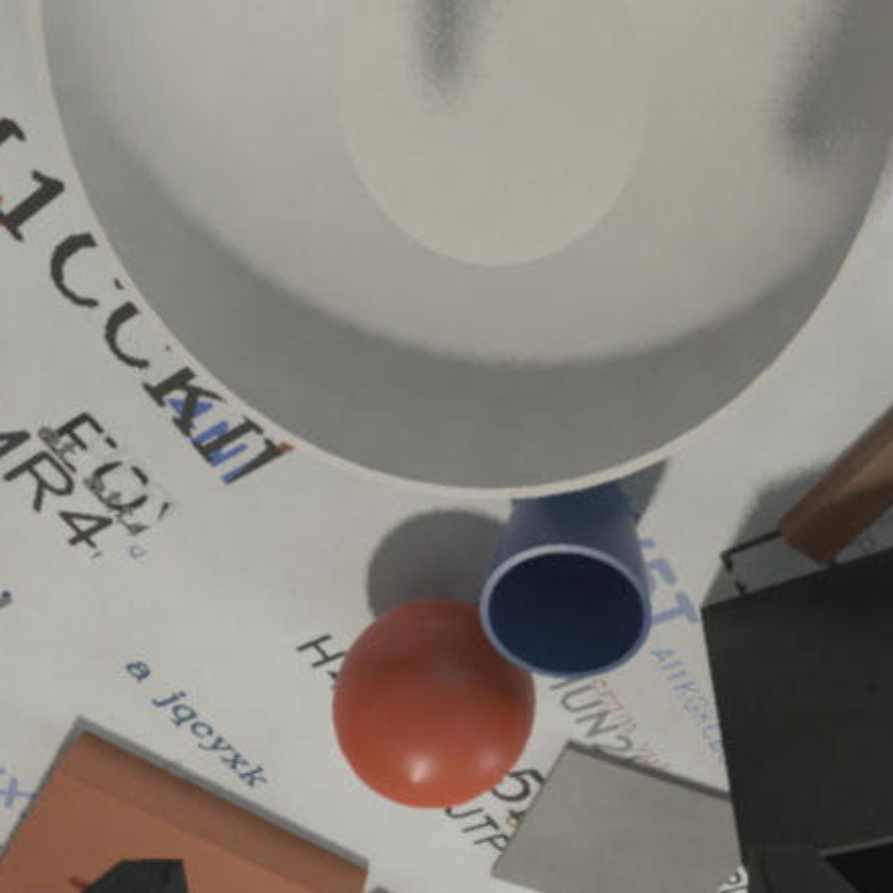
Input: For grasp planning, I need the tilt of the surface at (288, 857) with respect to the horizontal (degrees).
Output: ~90°
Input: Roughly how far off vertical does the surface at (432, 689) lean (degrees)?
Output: ~39°
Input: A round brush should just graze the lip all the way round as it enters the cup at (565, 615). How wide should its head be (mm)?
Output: ~43 millimetres
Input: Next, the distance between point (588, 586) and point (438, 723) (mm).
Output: ~66 millimetres
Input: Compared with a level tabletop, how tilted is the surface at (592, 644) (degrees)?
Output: ~87°
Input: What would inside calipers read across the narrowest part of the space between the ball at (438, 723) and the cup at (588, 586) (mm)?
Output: ~10 millimetres
